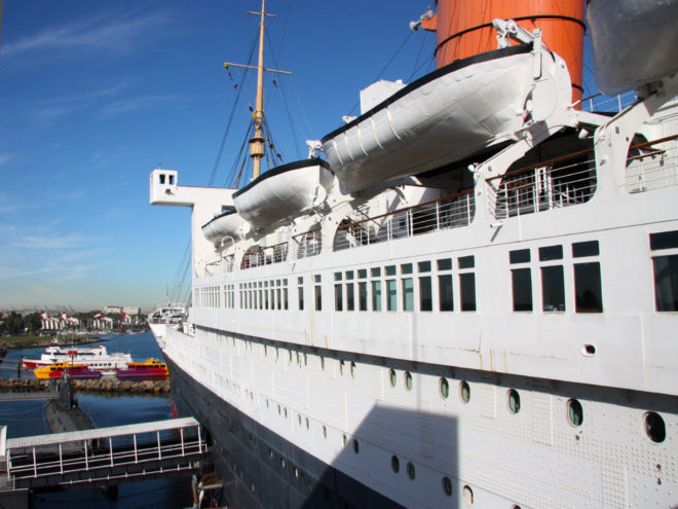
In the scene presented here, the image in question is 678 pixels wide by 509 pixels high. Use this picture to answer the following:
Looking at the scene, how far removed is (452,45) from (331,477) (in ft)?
38.5

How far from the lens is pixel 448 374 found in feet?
28.0

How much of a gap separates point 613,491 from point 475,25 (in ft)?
38.8

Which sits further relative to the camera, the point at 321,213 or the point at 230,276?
the point at 230,276

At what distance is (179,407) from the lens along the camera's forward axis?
3294 cm

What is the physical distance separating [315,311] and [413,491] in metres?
4.78

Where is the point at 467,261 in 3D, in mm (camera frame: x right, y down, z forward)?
(2053, 115, 8141)

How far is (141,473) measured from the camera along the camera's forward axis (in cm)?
2225

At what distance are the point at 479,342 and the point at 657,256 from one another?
2.80 meters

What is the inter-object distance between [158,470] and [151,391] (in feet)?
145

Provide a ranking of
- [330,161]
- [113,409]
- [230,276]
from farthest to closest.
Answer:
[113,409] > [230,276] > [330,161]

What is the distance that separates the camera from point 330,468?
461 inches

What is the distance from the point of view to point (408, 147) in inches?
396

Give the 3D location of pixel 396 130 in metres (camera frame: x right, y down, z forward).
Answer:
(1.10, -2.40, 9.88)

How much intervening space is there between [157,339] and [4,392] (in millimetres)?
35315

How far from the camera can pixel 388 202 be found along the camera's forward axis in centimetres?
1588

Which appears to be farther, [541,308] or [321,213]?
[321,213]

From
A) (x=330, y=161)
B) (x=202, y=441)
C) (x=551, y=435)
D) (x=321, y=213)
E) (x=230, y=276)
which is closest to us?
(x=551, y=435)

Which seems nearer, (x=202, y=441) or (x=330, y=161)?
(x=330, y=161)

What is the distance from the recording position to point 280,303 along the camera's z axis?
1477 centimetres

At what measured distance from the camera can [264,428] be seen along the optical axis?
15.6 meters

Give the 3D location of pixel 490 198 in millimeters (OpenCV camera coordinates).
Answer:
(2443, -894, 8242)

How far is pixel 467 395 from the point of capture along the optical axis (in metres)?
8.23
